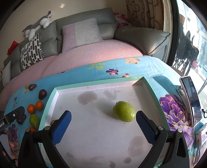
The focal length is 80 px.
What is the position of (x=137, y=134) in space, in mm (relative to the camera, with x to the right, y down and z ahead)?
(72, 97, 136)

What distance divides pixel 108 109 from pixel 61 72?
35.9cm

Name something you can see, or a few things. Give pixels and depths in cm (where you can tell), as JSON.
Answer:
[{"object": "tray", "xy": [90, 84], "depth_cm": 23.3}, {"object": "small tan fruit", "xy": [52, 121]}]

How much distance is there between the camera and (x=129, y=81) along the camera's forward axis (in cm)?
22.9

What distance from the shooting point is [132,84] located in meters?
0.236

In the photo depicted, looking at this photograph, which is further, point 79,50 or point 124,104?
point 79,50

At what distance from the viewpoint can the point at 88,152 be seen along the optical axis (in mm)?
121

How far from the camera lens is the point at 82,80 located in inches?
11.17

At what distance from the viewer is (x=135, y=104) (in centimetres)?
19.0

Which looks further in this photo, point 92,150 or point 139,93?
point 139,93

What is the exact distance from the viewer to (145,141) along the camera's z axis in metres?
0.121

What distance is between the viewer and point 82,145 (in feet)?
0.437

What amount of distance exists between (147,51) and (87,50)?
405mm

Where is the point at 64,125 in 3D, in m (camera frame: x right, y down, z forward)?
(-0.048, 0.045, 0.082)

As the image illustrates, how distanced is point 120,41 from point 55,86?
657 millimetres

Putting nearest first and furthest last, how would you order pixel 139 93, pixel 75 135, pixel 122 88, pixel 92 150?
1. pixel 92 150
2. pixel 75 135
3. pixel 139 93
4. pixel 122 88

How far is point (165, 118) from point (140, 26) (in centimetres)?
116.3

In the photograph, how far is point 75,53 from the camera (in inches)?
19.82
